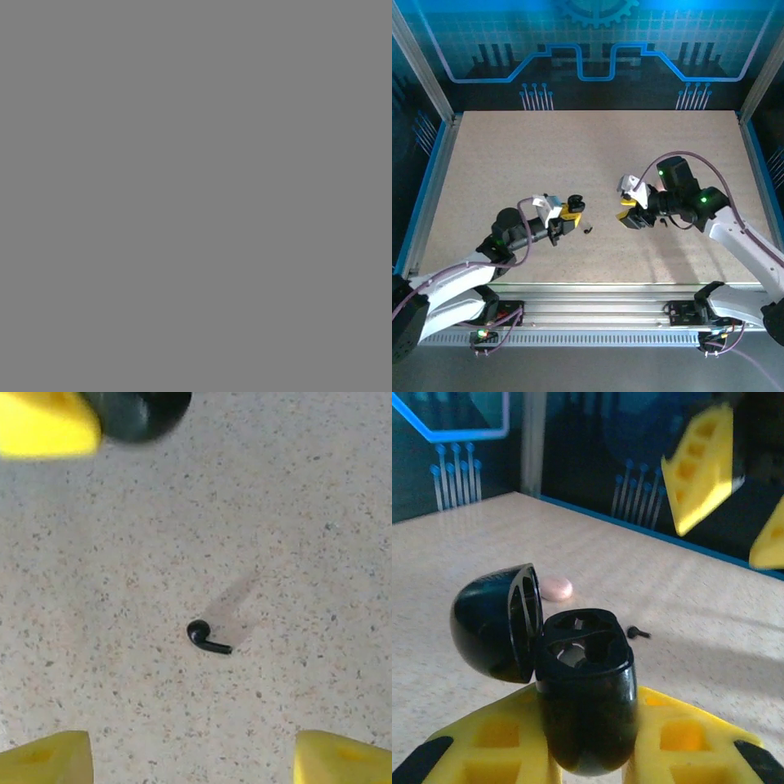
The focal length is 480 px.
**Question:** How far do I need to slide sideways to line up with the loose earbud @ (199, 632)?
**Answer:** 0.6 centimeters right

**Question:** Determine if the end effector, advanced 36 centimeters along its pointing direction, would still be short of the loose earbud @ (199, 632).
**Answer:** No

